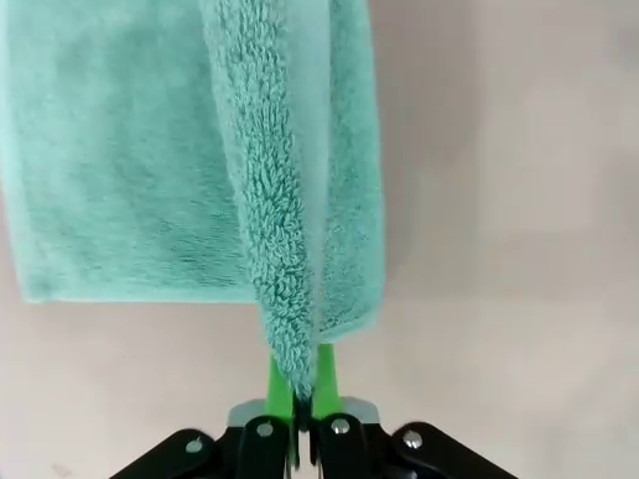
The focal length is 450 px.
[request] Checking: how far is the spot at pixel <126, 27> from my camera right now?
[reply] Somewhere near 18.6 centimeters.
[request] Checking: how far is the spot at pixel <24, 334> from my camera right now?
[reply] Somewhere near 25.0 centimeters.
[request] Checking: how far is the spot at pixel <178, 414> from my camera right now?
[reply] Somewhere near 25.6 centimeters.
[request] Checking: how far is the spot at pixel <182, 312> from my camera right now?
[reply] Somewhere near 23.2 centimeters.
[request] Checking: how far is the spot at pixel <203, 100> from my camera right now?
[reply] Somewhere near 19.4 centimeters.
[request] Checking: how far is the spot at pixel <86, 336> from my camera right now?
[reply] Somewhere near 24.4 centimeters.
